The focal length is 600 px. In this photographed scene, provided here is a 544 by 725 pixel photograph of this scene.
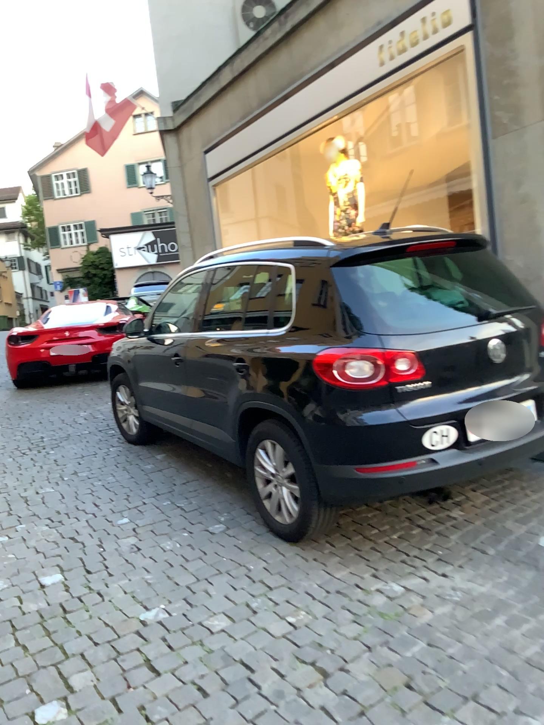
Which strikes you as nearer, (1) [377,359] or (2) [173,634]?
(2) [173,634]

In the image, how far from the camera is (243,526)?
11.5 ft

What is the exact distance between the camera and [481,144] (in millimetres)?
4195

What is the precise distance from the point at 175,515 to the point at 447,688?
2090mm

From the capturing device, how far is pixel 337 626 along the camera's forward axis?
244 centimetres

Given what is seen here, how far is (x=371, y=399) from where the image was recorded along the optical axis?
2.85 meters

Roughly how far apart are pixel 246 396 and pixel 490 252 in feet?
7.07

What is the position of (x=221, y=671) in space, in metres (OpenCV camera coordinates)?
(-0.18, 1.17, 2.21)

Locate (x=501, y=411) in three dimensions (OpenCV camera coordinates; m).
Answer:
(1.14, 0.28, 2.97)

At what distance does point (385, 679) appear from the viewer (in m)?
2.10

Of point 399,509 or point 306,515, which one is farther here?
point 399,509

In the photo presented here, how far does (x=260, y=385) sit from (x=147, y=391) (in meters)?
1.81

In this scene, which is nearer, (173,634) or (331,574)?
(173,634)

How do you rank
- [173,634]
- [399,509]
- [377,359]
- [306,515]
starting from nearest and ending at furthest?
[173,634] < [377,359] < [306,515] < [399,509]

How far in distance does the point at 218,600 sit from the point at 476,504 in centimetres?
171

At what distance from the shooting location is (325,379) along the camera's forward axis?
2.87m

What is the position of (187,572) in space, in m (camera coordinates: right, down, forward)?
(-0.42, 1.09, 3.00)

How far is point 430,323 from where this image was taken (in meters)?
2.89

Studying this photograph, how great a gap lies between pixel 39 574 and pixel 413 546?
6.26ft

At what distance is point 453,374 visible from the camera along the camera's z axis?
2.92 m

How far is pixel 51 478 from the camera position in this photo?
459 cm

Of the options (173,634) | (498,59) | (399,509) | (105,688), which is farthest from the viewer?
(498,59)

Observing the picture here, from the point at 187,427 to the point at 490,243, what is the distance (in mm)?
2563
